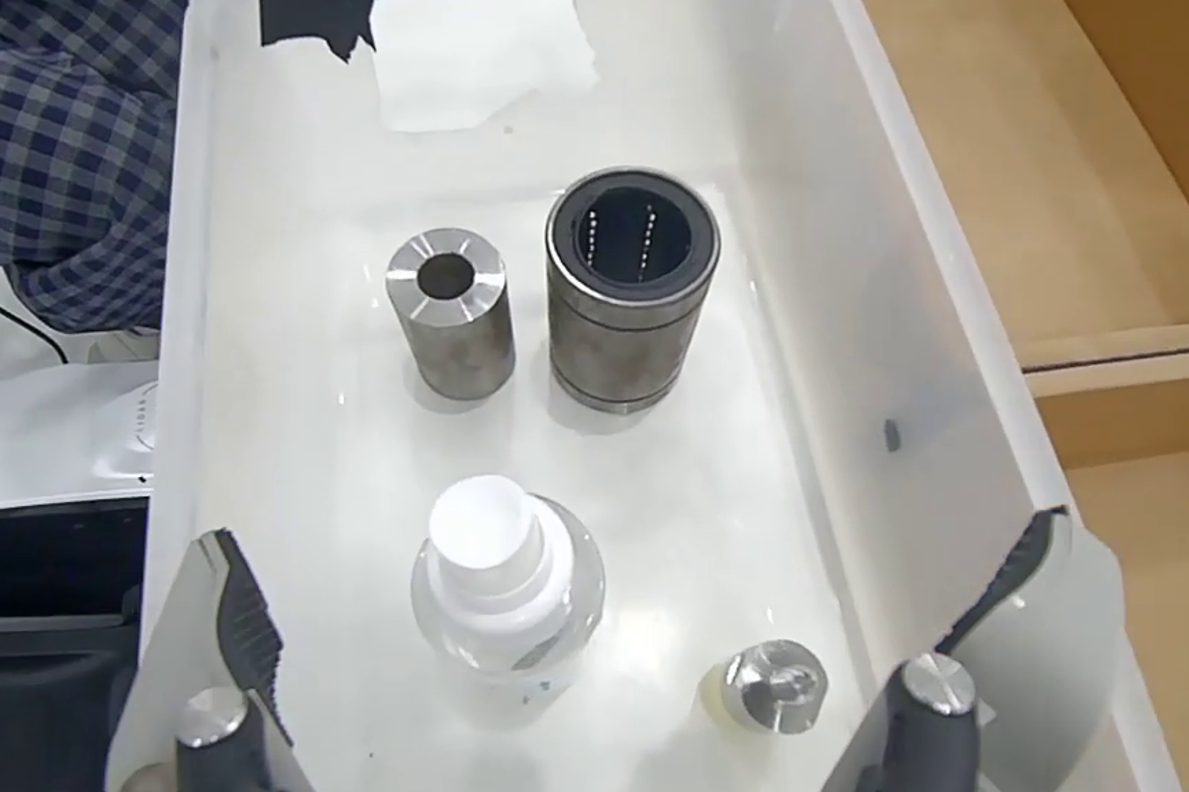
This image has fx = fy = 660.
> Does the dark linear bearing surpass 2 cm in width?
yep
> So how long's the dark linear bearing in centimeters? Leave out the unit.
8.0
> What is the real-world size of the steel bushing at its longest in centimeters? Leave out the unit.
6.1
